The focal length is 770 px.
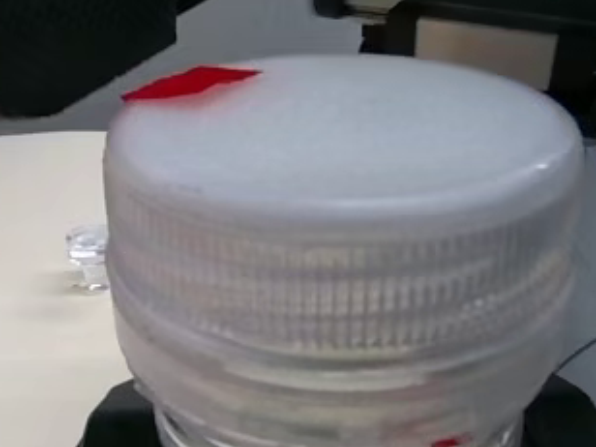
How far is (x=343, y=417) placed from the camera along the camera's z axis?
0.178 feet

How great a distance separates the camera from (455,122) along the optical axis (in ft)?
0.206

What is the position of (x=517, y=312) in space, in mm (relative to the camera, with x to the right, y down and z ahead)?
(16, 7, 57)

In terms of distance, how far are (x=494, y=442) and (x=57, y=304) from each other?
0.363 metres

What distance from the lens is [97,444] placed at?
0.067 m

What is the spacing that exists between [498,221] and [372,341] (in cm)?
1.2

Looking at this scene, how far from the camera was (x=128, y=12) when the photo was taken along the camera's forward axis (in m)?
0.084

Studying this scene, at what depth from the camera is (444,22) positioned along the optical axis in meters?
0.103

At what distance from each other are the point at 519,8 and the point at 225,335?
62 mm

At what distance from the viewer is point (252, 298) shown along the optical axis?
52mm

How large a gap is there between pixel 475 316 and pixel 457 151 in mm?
12

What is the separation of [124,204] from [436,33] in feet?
0.206

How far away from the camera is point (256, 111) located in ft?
0.210

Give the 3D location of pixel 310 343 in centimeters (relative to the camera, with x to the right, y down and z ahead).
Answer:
(0.1, 0.8, 5.2)

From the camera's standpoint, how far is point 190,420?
0.191 feet

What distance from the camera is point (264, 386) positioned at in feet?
0.177

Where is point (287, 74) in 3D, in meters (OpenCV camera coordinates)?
(-0.001, -0.013, 0.071)
